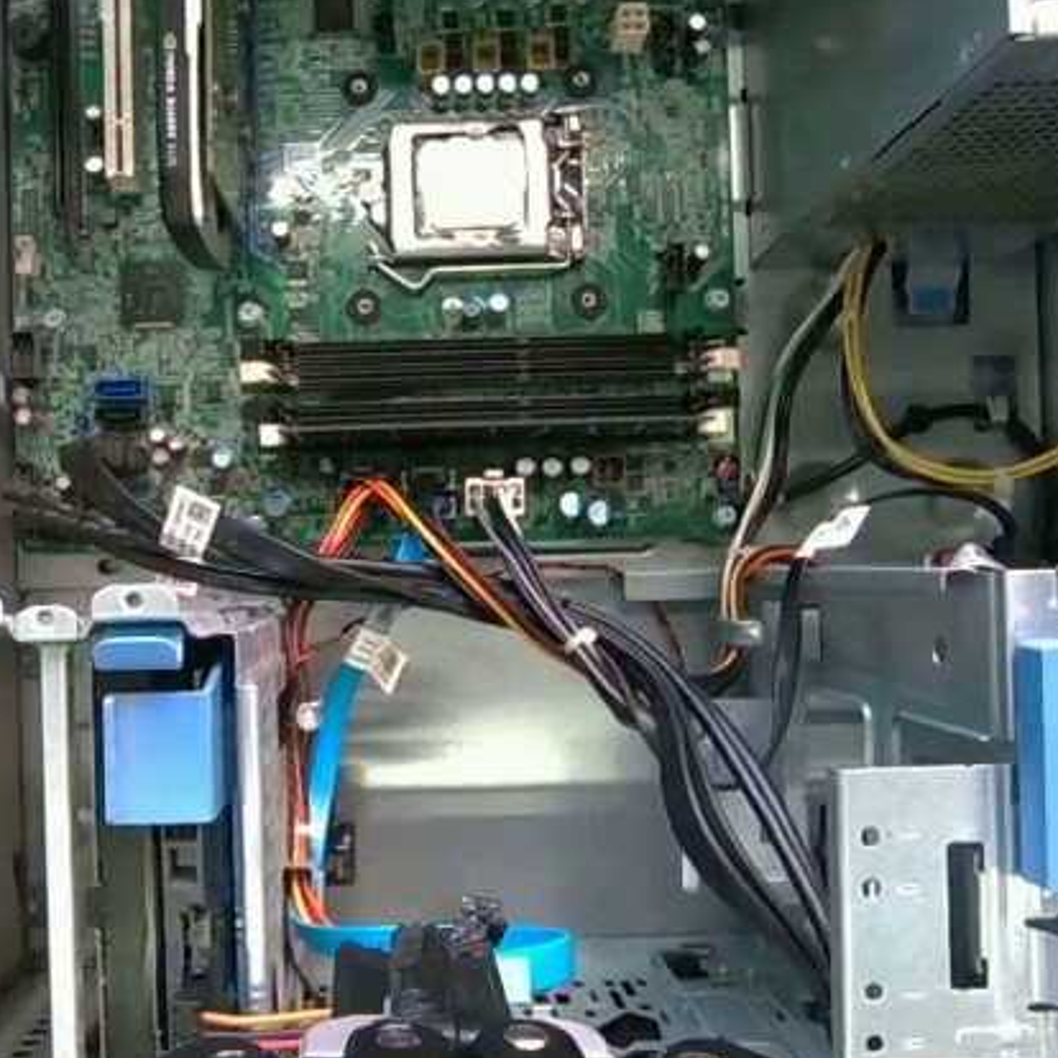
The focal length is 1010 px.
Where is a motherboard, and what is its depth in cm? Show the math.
Location: (366, 208)
Edges: (14, 246), (732, 246)
Apparent size = 732 − 14 = 718 px
Real size ≈ 24.4 cm
Distance = focal length × real size ÷ apparent size = 1010 × 24.4 ÷ 718 = 34.3 cm
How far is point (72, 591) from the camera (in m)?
0.353
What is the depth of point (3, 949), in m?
0.322
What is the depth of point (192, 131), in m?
0.273
